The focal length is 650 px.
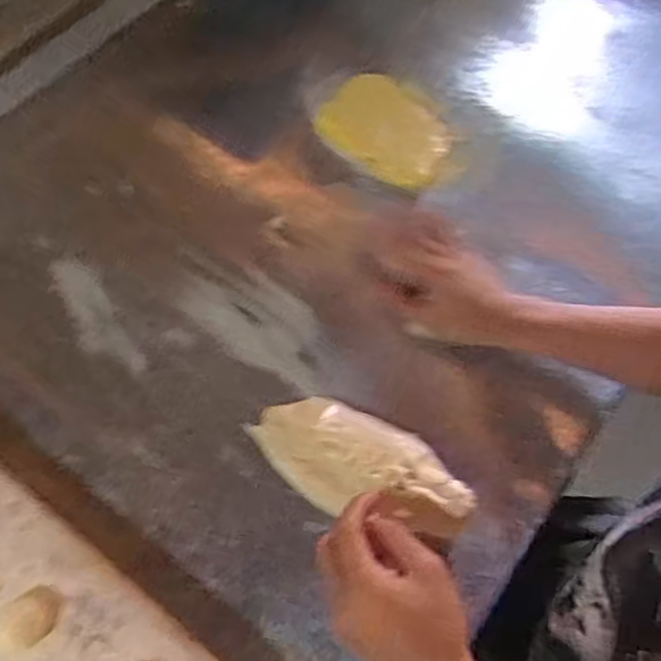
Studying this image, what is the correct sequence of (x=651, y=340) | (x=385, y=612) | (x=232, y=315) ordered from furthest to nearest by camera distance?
1. (x=232, y=315)
2. (x=651, y=340)
3. (x=385, y=612)

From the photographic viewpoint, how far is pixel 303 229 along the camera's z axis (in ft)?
2.05

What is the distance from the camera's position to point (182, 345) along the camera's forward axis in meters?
0.57

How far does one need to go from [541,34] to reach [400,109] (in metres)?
0.24

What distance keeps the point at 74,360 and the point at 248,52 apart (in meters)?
0.58

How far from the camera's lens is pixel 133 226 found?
0.61m

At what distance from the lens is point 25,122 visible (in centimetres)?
64.0

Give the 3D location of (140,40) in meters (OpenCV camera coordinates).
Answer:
(-0.270, -0.411, 0.925)

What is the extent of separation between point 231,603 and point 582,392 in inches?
14.07

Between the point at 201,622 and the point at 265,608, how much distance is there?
0.05 metres

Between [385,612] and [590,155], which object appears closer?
[385,612]

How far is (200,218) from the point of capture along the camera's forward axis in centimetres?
62.6

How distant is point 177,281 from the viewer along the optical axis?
59.2cm

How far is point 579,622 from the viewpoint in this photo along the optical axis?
1.419ft

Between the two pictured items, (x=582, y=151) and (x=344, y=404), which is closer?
(x=344, y=404)

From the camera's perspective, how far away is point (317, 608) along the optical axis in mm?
502

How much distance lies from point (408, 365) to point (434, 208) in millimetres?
174

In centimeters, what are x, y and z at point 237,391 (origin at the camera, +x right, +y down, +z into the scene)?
(-8.0, 5.3, 56.7)

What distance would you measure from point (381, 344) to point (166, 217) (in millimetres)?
237

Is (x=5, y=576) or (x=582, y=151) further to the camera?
(x=582, y=151)

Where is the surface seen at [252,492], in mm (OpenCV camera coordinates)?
(-64, 133, 536)

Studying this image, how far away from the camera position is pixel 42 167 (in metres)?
0.62

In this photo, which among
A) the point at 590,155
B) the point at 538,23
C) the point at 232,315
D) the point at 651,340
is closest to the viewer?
the point at 651,340
